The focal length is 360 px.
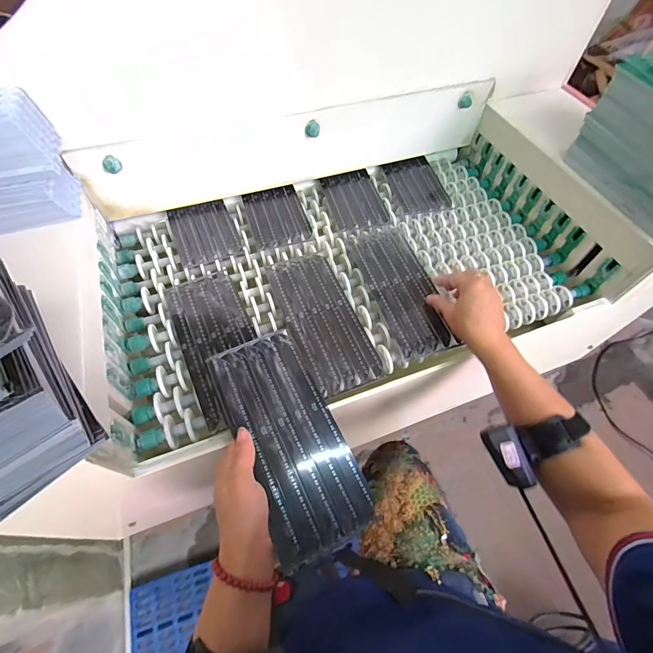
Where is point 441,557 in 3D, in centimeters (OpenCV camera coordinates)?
(17.0, 34.1, 52.9)

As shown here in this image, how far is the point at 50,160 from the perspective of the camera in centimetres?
41.4

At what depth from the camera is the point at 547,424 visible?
15.29 inches

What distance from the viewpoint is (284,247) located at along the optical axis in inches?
23.22

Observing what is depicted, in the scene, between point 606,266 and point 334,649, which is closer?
point 334,649

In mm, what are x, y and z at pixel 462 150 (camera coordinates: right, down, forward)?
(289, -375, 762)

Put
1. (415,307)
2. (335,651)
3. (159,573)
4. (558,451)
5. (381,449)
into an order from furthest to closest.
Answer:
(159,573)
(381,449)
(415,307)
(558,451)
(335,651)

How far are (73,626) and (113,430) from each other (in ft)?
3.98

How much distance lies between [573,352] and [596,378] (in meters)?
0.89

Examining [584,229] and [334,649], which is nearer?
[334,649]

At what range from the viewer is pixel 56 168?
1.383ft

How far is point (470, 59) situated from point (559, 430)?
0.69 metres

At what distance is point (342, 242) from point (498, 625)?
0.49 m

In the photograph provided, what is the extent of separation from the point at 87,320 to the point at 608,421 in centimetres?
171.4

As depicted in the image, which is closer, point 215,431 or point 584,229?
point 215,431

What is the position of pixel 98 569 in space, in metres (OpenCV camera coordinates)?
(-0.646, 0.690, 1.016)

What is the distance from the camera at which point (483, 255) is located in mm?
604

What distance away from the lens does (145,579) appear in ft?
3.78

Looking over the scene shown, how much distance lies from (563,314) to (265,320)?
18.20 inches

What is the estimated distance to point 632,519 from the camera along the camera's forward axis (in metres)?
0.34

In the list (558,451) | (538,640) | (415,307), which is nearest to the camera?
(538,640)

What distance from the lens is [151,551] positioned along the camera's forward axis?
1.19 metres

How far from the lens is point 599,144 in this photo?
51.5cm
